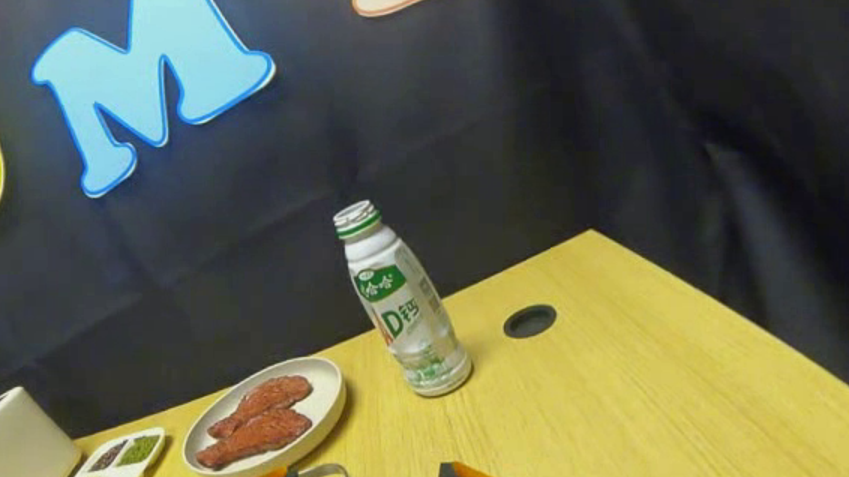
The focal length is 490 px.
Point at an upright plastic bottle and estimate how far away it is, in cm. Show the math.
Location: (407, 302)
Edge pixels: (368, 316), (433, 282)
Apparent span = √((433 − 368)² + (316 − 282)²) = 73 px
True span ≈ 6.0 cm
Depth = focal length × true span ÷ apparent span = 490 × 6.0 ÷ 73 = 40.3 cm
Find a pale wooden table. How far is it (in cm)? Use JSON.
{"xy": [674, 440], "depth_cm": 23.8}
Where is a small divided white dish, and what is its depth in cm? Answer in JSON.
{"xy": [116, 468], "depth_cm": 51.7}
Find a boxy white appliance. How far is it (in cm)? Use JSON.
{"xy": [2, 456], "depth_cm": 47.5}
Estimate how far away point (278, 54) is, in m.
0.561
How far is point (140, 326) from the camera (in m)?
0.684
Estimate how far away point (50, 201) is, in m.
0.628
